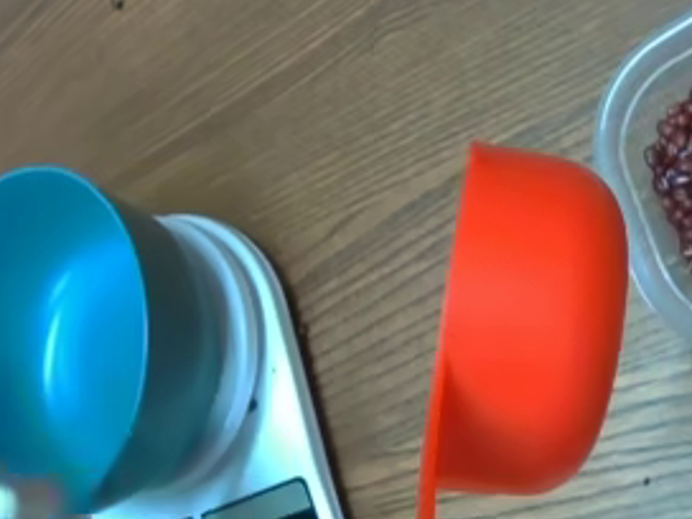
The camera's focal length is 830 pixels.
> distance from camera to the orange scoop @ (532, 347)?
It's about 10.6 cm away.
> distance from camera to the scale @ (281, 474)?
It's about 39.3 cm away.
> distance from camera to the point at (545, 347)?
It's about 10.6 cm away.
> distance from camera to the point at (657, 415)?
It's about 31.9 cm away.
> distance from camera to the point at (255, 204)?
It's about 45.9 cm away.
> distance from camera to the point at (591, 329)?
It's about 10.8 cm away.
